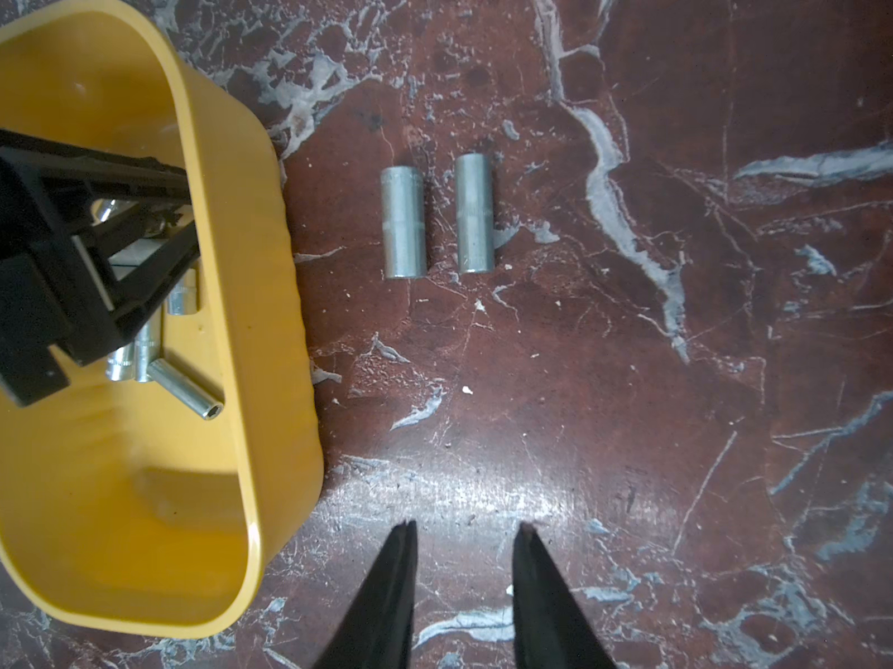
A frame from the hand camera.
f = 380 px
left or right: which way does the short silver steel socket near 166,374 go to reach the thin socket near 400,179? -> right
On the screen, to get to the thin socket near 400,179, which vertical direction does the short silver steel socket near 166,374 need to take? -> up
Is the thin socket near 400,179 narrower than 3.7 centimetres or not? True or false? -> true
